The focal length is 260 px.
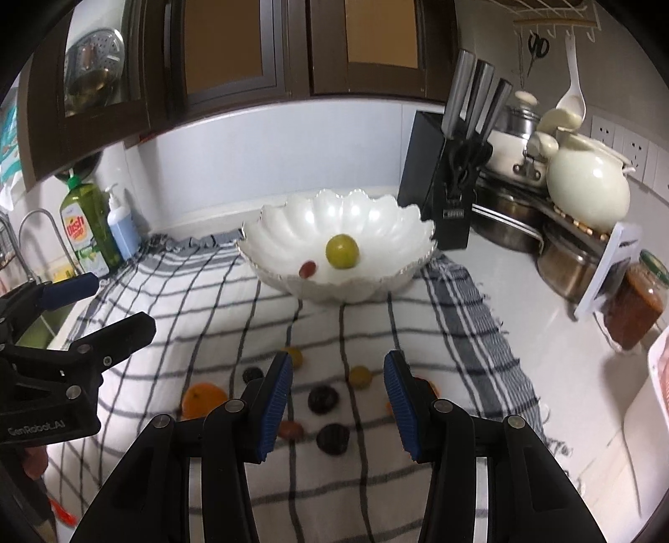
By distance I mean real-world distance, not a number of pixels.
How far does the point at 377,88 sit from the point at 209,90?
0.39 metres

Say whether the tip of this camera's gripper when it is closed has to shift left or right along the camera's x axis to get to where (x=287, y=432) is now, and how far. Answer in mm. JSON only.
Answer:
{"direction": "left", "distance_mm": 44}

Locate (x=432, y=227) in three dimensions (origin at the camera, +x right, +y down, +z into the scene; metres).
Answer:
(0.132, -0.083, 0.336)

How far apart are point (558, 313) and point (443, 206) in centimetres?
25.4

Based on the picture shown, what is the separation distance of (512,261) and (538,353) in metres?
0.21

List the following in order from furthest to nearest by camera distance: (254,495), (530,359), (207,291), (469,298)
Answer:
(207,291) → (469,298) → (530,359) → (254,495)

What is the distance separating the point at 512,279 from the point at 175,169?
2.144ft

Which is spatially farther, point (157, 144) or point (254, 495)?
point (157, 144)

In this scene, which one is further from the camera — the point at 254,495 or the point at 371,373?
the point at 371,373

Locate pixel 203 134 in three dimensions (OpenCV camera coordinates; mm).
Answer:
(-257, -292, 378)

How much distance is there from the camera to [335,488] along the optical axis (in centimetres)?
15.6

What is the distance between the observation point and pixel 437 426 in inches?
2.56

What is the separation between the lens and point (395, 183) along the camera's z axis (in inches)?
20.50

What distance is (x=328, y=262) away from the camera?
37.9cm

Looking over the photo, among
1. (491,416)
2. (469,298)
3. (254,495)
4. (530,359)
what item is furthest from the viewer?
(469,298)

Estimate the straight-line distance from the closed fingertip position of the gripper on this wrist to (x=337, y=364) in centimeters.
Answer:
13.2

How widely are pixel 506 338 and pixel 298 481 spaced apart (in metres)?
0.27

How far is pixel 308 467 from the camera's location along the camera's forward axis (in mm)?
171

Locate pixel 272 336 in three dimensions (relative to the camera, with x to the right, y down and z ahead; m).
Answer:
(-0.075, 0.056, 0.285)

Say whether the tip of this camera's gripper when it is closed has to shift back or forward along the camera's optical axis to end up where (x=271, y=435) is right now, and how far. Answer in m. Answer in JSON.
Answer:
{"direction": "back", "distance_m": 0.053}

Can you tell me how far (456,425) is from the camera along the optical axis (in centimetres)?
6.2

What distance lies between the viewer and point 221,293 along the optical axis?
349mm

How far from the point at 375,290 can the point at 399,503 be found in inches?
8.37

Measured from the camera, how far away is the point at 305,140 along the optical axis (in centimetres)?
43.2

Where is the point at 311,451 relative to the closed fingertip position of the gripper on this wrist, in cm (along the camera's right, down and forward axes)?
(-2.4, 10.0, 5.4)

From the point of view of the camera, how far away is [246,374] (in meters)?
0.23
